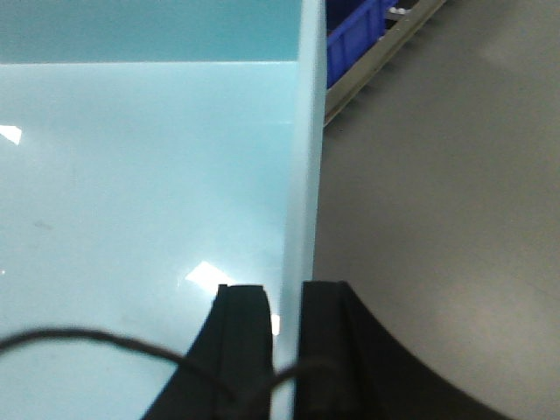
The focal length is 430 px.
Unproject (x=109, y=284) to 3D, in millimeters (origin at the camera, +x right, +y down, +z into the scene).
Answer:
(-79, 41, 203)

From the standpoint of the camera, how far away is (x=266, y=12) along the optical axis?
200 mm

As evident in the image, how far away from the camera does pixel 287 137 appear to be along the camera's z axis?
0.717 ft

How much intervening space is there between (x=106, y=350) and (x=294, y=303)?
0.486ft

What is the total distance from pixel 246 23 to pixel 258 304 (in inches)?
5.90

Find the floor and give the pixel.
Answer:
(437, 218)

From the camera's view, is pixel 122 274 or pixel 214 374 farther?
pixel 122 274

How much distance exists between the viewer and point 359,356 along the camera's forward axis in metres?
0.08

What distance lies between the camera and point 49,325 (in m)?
0.21

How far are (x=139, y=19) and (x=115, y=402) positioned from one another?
6.87 inches

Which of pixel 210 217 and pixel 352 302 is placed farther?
pixel 210 217

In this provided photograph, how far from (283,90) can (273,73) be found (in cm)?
1.0

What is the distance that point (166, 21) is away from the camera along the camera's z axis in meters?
0.21

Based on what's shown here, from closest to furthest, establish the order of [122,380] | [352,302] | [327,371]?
[327,371]
[352,302]
[122,380]

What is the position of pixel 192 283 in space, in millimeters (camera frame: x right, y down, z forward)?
(-40, 40, 197)

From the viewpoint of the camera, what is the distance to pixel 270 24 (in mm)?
205

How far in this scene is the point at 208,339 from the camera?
87 millimetres

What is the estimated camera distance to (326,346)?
3.32 inches
